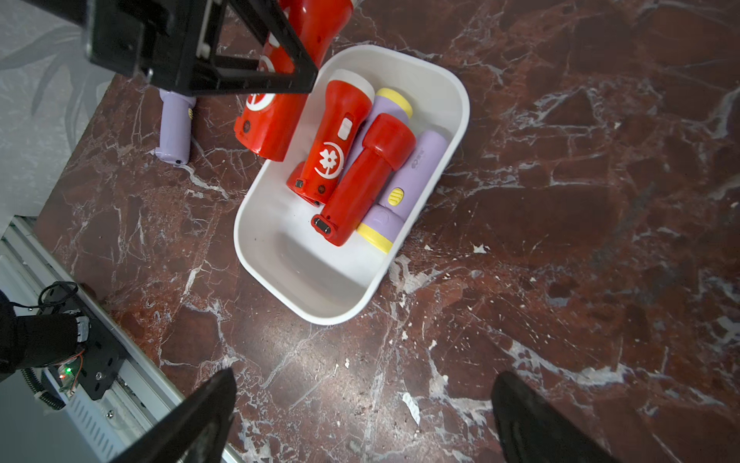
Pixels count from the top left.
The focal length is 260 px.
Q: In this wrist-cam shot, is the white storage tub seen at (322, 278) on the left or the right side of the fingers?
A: Left.
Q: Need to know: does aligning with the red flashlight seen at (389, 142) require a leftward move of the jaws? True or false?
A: False.
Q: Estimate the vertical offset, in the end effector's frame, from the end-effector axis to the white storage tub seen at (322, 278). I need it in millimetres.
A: Down 89 millimetres.
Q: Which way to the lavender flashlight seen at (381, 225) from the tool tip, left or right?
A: Right.
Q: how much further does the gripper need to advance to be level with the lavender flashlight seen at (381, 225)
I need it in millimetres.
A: 160 millimetres.
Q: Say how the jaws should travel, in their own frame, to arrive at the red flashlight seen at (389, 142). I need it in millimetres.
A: Right 23 millimetres, up 51 millimetres, forward 183 millimetres.
